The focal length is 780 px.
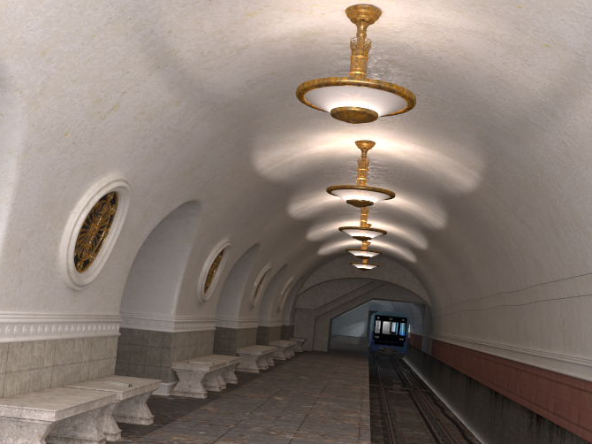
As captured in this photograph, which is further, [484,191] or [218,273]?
[218,273]

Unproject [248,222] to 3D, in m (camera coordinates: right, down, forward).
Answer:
(-0.86, 0.01, 14.38)

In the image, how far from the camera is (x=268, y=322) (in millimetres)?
23943

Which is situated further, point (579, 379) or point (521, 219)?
point (521, 219)

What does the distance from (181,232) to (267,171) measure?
1.60 m

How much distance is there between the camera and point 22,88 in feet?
17.9

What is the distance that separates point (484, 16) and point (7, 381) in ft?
16.1

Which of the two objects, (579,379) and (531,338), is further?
(531,338)

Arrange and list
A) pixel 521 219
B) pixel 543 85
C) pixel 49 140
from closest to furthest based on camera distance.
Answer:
pixel 49 140, pixel 543 85, pixel 521 219

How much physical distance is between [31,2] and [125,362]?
26.6 feet

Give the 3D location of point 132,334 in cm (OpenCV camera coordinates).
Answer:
(-253, 175, 1212)

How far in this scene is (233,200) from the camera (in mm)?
12293

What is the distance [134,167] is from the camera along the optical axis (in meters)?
8.10

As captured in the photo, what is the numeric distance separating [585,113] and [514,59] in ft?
2.44

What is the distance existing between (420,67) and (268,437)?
438 centimetres

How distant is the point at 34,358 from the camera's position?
7.09 meters

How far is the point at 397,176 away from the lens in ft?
44.8

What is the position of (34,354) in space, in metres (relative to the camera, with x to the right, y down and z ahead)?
(-2.37, 1.20, 7.08)

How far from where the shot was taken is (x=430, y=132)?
1009 centimetres

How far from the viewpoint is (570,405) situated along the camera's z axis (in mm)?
9661

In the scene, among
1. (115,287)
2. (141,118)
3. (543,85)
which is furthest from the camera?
(115,287)

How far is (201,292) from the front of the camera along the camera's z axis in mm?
13405

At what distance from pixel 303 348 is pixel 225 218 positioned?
19279 millimetres
